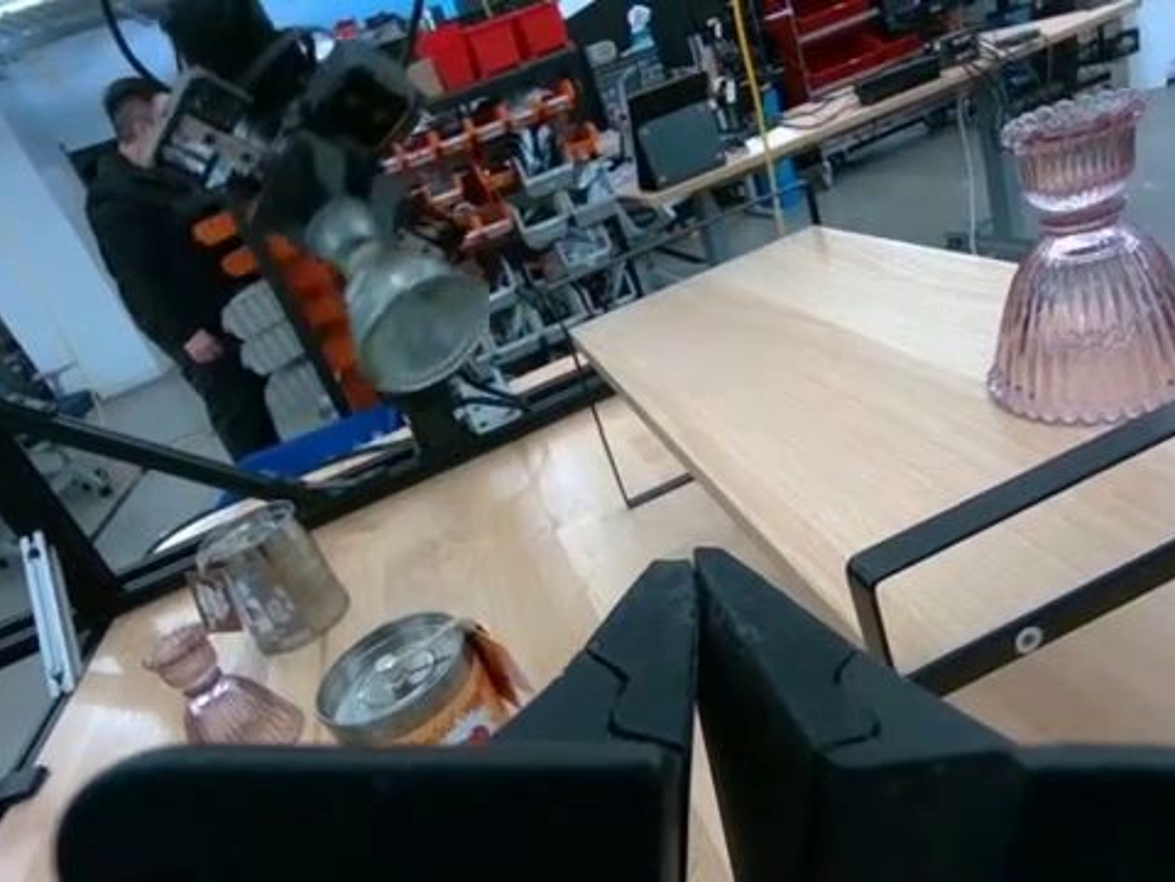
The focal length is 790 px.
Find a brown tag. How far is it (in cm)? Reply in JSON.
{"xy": [206, 584], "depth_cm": 57.0}
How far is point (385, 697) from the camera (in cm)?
35.7
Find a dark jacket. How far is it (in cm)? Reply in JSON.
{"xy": [175, 285], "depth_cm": 269.2}
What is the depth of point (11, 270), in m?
4.816
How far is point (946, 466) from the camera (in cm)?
26.0
